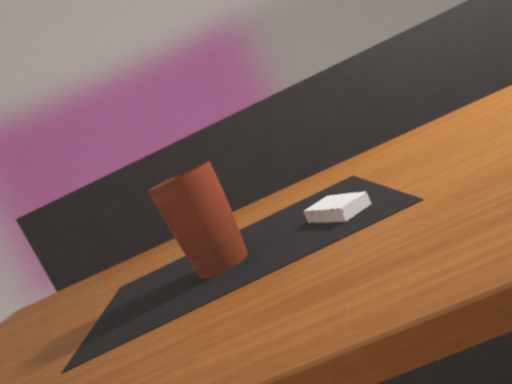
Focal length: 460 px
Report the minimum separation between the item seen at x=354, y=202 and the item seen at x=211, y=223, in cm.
8.1

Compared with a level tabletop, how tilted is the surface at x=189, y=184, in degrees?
89

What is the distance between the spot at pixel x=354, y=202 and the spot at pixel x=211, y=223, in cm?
16.1

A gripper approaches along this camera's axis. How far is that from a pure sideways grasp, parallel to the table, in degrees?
8

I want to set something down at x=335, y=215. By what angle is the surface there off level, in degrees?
90

